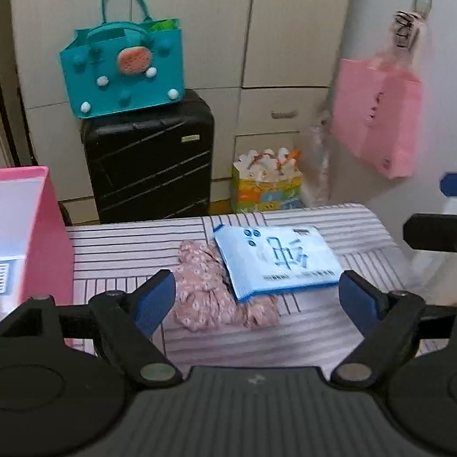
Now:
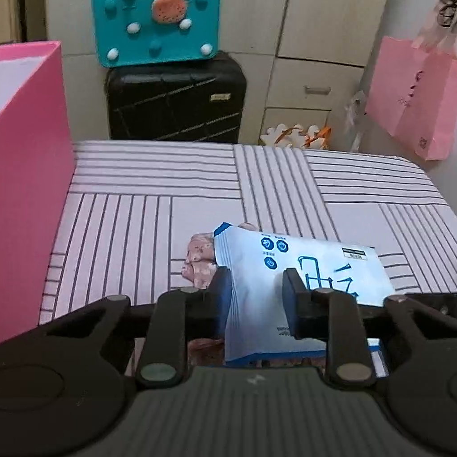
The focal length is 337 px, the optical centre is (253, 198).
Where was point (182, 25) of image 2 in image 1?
[148, 74]
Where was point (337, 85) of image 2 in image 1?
[303, 108]
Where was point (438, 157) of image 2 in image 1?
[402, 175]
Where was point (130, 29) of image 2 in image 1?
[99, 82]
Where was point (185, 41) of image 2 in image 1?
[152, 88]
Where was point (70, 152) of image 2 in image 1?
[68, 242]
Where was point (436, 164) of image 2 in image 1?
[401, 181]
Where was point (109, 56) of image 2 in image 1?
[82, 109]
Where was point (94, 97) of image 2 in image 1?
[72, 143]
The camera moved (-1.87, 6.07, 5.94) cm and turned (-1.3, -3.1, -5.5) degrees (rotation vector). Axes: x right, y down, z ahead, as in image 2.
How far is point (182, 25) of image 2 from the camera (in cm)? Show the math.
Match in image 1: (148, 74)
Lens distortion: too large to triangulate
Depth by eye ~ 69.3 cm
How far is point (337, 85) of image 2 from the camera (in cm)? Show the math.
Match in image 1: (303, 108)
Lens distortion: too large to triangulate
Depth by eye ~ 112.0 cm
